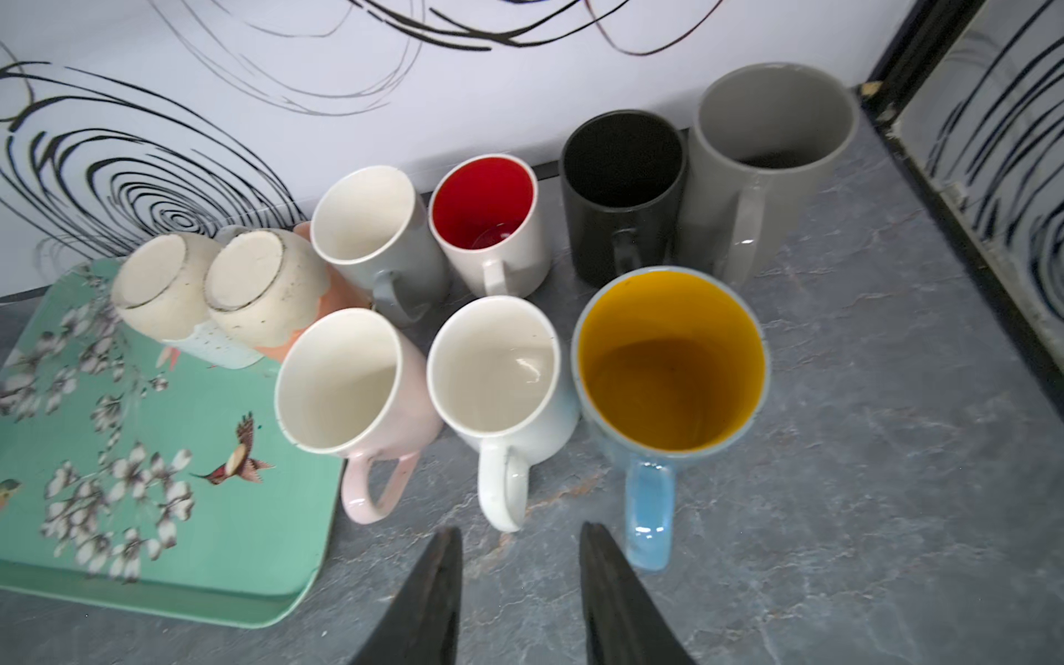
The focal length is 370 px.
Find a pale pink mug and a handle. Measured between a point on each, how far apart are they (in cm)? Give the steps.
Pale pink mug: pixel (352, 405), depth ≈ 26.8 cm
Handle: pixel (651, 476), depth ≈ 16.0 cm
Offset across the image ≈ 17.8 cm
Depth offset = 26.8 − 16.0 = 10.8 cm
Distance = √(offset across the image² + depth offset²) = √(17.8² + 10.8²) = 20.8 cm
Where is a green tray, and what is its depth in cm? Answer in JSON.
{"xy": [123, 532], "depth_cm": 31.7}
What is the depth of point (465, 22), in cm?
29.6
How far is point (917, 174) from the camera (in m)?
0.342
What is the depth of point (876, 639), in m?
0.201
